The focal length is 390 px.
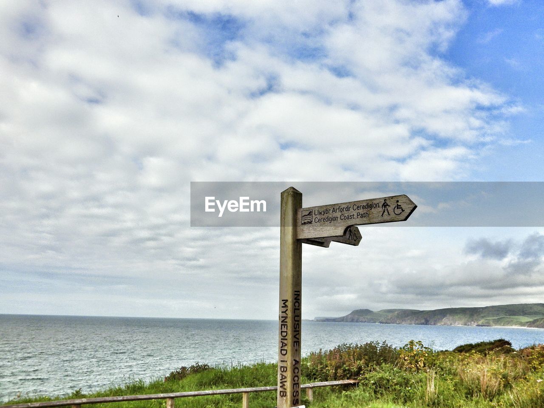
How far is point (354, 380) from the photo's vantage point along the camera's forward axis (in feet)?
26.6

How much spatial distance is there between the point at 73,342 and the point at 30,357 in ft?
66.1

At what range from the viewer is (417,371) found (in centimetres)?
905

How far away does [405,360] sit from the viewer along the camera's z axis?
31.0 feet

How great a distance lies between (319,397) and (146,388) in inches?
191

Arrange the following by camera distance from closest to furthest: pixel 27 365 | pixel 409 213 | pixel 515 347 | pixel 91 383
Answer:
pixel 409 213 < pixel 515 347 < pixel 91 383 < pixel 27 365

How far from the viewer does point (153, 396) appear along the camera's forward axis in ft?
18.9

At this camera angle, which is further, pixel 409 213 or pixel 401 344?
pixel 401 344

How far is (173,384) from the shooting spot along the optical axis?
423 inches

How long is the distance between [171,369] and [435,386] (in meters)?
28.2

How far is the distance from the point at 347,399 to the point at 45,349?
192 feet

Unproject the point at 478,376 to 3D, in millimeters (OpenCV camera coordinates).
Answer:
(3950, 3307, 7492)

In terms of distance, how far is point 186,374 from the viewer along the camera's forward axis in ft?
40.0

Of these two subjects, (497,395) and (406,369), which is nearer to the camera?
(497,395)

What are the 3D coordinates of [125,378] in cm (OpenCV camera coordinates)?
(-994, 1184, 2656)

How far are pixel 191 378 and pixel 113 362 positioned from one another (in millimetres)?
31477

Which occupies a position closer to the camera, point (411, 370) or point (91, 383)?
point (411, 370)

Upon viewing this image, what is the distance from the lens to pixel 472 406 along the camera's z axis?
6.29 metres

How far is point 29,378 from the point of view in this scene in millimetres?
28859

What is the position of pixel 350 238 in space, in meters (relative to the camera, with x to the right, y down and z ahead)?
(1.19, 0.52, 5.92)

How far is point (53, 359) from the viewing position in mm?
41094

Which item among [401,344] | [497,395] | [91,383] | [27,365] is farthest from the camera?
[401,344]

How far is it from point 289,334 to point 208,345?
58592mm
